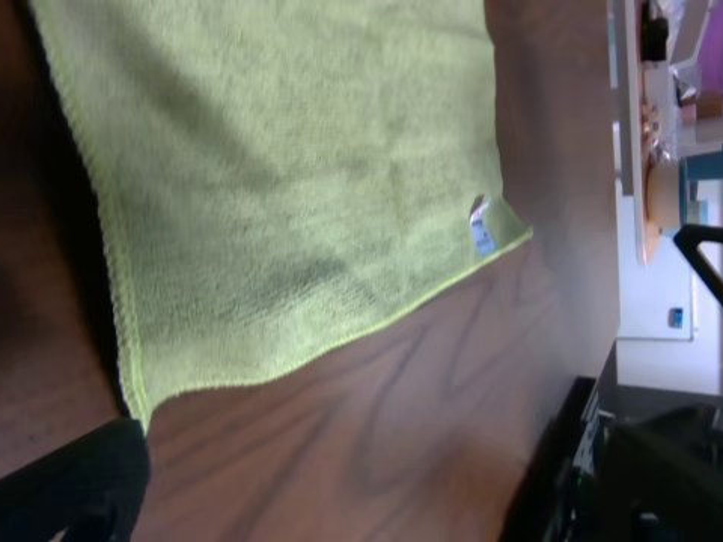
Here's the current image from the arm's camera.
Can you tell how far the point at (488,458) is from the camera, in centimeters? About 35.5 centimeters.
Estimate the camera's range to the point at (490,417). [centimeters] About 35.7 centimeters.
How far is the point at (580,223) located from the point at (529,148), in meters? About 0.230 meters.
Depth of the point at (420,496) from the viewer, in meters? About 0.270 meters.
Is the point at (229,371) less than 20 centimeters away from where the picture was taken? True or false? True.
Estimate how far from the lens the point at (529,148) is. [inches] About 17.0 inches.
